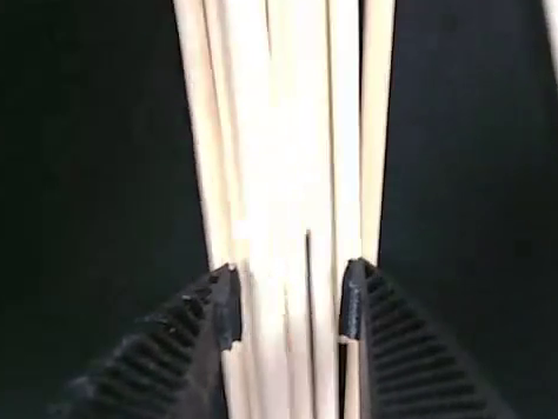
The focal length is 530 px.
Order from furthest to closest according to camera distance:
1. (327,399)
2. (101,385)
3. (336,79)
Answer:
1. (327,399)
2. (336,79)
3. (101,385)

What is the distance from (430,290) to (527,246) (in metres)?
0.026

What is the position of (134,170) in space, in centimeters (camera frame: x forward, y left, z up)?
(12.3, 3.3, 0.9)

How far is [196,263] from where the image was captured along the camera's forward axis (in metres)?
0.132

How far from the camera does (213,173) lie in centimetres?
12.1

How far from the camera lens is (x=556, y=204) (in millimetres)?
131

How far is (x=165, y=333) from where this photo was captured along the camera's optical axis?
104mm

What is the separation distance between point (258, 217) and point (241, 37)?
0.039 metres

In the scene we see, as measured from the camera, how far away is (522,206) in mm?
131

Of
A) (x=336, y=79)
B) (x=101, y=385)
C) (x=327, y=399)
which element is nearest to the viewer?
(x=101, y=385)

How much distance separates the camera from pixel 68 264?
0.428 ft

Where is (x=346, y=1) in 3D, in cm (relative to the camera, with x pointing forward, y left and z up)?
(10.7, -1.3, 4.1)

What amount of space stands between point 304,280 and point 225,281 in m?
0.020

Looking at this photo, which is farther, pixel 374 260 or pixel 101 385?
pixel 374 260

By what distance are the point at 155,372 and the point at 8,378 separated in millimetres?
69

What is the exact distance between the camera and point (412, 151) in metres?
0.124

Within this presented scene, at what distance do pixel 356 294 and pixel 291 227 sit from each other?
0.83 inches

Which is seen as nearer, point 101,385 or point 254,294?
point 101,385

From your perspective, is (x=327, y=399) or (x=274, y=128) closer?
(x=274, y=128)

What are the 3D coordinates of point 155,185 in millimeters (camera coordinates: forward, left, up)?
(125, 29, 6)

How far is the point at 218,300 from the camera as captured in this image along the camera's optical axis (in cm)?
11.5

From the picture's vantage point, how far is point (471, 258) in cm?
13.5

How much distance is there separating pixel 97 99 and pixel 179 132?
0.062 feet
